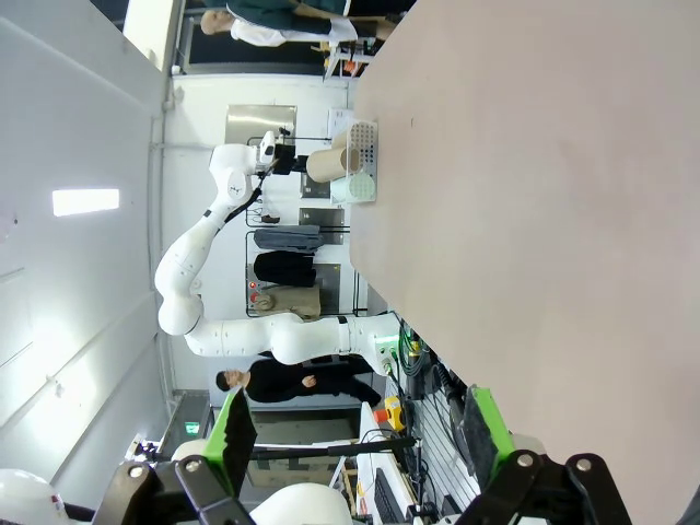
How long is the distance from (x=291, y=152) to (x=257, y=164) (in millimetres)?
101

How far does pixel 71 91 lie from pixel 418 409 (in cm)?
259.9

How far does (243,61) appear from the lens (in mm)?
3801

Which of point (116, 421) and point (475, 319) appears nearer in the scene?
point (475, 319)

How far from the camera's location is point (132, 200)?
3.11 metres

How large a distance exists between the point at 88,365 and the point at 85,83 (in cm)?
192.7

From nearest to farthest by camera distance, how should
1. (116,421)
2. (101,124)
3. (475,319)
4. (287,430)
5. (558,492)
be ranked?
(558,492)
(475,319)
(101,124)
(116,421)
(287,430)

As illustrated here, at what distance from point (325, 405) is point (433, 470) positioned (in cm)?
360.0

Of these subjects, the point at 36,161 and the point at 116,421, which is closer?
the point at 36,161

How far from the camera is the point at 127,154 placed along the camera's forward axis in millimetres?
2902

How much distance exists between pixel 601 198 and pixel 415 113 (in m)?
0.46

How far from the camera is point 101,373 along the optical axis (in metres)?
2.48

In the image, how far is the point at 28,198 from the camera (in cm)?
159.5

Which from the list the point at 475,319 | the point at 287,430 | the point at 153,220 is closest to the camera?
the point at 475,319

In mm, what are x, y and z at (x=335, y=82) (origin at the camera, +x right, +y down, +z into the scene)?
(-180, -2111, 3976)

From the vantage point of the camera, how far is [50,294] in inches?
73.40

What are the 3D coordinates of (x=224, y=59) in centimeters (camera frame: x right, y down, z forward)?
(-138.9, -237.4, 375.0)

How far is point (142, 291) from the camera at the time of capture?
3411 mm

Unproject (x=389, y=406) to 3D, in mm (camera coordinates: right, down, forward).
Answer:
(107, 365, 1076)

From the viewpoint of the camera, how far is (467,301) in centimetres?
47.1

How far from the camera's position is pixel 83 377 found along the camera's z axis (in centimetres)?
219.4

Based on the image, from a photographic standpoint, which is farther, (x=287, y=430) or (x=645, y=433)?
(x=287, y=430)

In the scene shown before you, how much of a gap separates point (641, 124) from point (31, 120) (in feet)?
7.95
